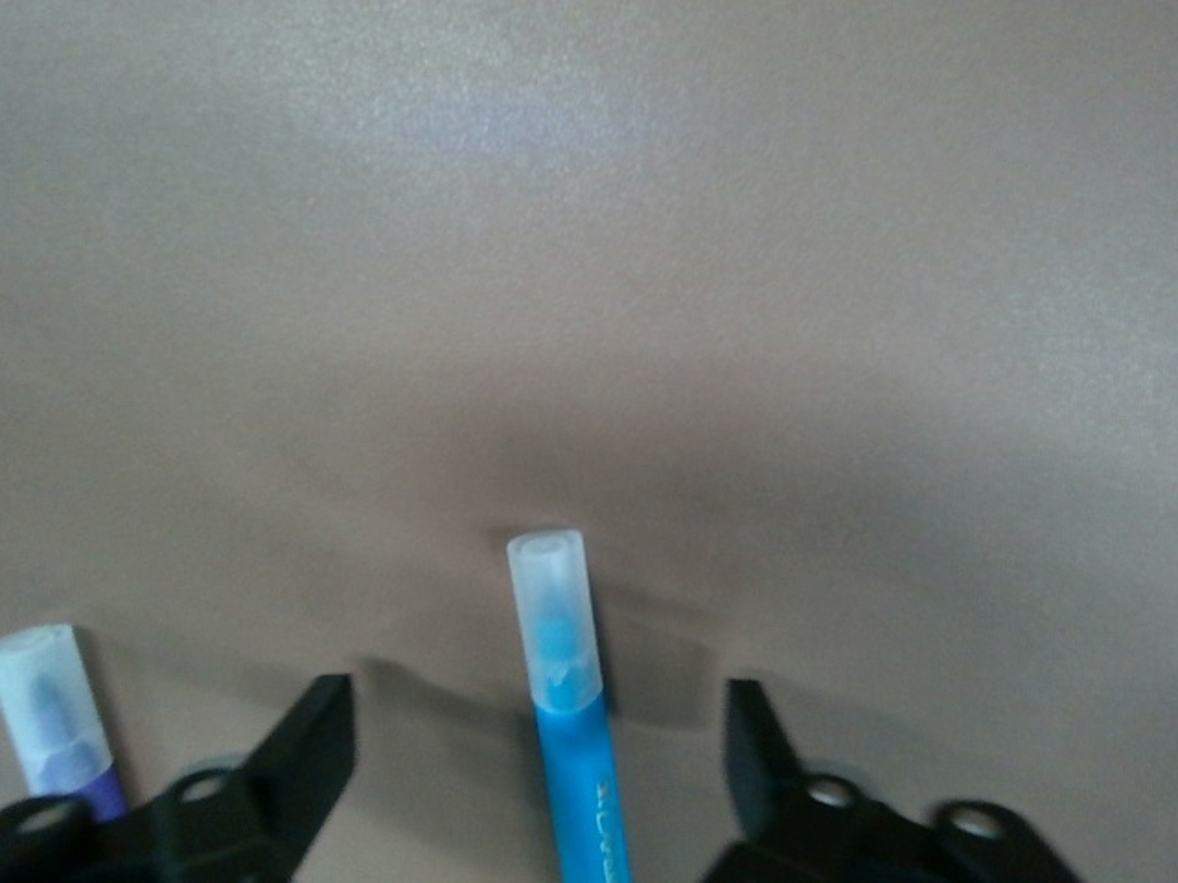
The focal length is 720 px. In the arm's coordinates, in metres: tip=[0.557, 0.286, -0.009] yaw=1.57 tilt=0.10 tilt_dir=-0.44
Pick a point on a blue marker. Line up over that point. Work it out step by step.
Blue marker: pixel (567, 727)
Spot straight below the gripper: (546, 703)
Offset right in the picture: about 0.006 m
Offset up in the picture: about 0.002 m
Picture right, in the arm's axes = (cos(yaw), sin(yaw)) = (cos(1.57), sin(1.57)) = (0.001, 1.000)
Picture up, in the arm's axes = (-sin(yaw), cos(yaw)) = (-1.000, 0.001)
Move = offset right * picture right + offset up * picture up = 0.006 * (0.001, 1.000) + 0.002 * (-1.000, 0.001) = (-0.002, 0.006) m
New position = tip + move = (0.557, 0.286) + (-0.002, 0.006) = (0.555, 0.292) m
Distance to move = sqrt((-0.002)^2 + 0.006^2) = 0.006 m
Lined up to begin with (within 0.02 m)? 0.006 < 0.02, so yes
